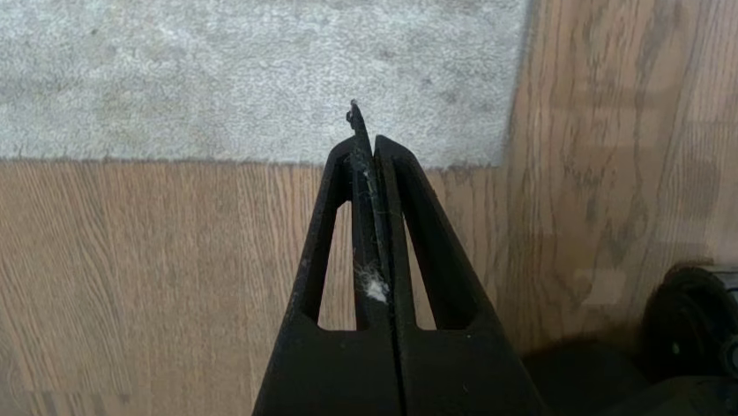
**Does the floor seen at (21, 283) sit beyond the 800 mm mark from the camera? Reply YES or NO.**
NO

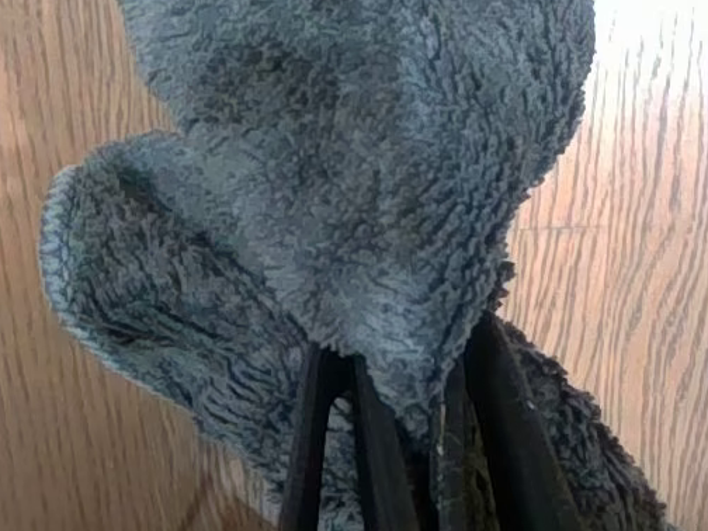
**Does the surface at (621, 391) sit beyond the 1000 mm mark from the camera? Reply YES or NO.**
NO

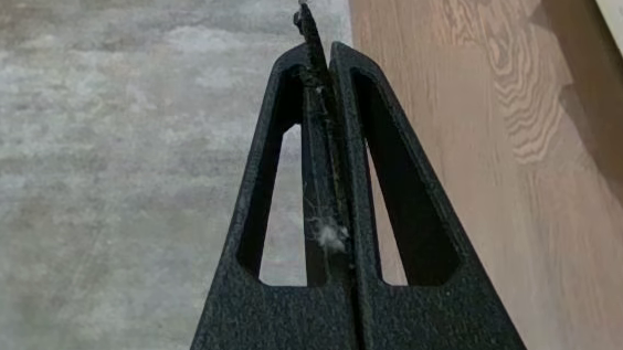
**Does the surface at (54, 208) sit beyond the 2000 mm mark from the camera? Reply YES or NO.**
NO

